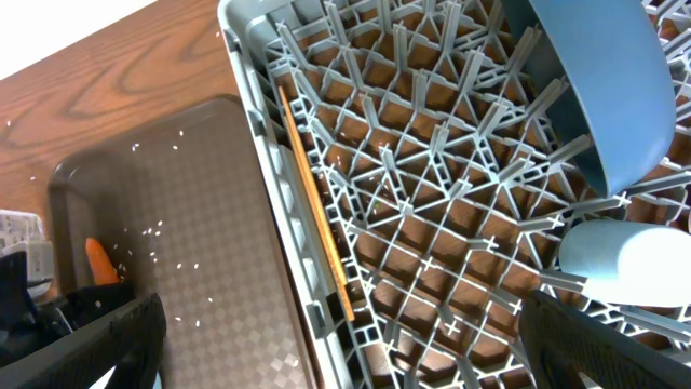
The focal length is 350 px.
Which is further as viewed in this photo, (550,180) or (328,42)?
(328,42)

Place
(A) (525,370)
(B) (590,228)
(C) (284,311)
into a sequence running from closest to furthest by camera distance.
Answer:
(B) (590,228)
(A) (525,370)
(C) (284,311)

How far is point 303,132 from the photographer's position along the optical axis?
0.42 meters

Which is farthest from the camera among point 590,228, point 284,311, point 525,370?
point 284,311

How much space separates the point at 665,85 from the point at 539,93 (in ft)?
0.57

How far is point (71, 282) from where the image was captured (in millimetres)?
456

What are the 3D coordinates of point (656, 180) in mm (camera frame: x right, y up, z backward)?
(273, 10, -300)

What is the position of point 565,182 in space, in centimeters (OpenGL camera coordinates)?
(22.5, 1.0, -35.1)

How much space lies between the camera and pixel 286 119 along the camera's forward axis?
41.4cm

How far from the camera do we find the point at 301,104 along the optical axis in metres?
0.42

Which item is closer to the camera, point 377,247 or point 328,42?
point 377,247

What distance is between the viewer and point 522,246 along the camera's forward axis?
1.165ft

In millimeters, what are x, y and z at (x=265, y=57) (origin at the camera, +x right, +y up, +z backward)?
(-95, 167, -433)

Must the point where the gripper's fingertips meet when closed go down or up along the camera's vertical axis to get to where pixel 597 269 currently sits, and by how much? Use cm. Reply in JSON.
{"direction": "down", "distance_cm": 2.7}

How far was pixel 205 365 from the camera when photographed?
406 mm

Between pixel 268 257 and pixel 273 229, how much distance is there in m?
0.03

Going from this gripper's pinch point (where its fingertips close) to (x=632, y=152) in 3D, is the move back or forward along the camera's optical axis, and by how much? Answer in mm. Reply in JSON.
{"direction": "forward", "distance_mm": 114}

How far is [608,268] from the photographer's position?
10.46 inches

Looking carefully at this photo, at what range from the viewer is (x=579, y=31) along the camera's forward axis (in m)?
0.19

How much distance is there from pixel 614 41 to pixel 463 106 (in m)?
0.20

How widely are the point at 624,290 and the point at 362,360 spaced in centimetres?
23.9

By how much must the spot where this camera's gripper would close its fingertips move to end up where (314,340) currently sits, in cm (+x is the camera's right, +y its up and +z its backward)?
(-2.3, -8.9, -19.6)

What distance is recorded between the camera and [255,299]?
15.99 inches

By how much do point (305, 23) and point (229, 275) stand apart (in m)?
0.32

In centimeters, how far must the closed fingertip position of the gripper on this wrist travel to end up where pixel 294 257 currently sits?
21.7

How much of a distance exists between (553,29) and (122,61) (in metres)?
0.54
